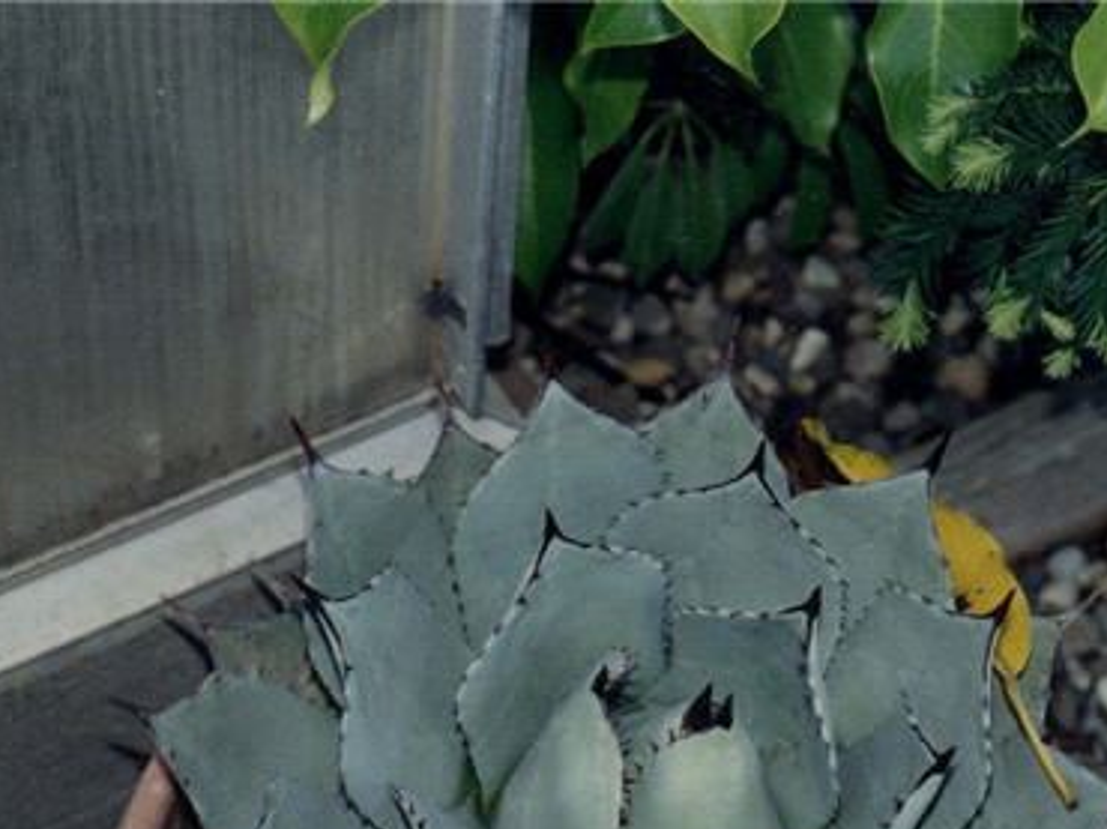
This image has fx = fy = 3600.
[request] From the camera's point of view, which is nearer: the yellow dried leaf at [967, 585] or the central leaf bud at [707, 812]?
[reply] central leaf bud
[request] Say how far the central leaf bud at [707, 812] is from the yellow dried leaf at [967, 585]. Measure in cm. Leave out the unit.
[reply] 25
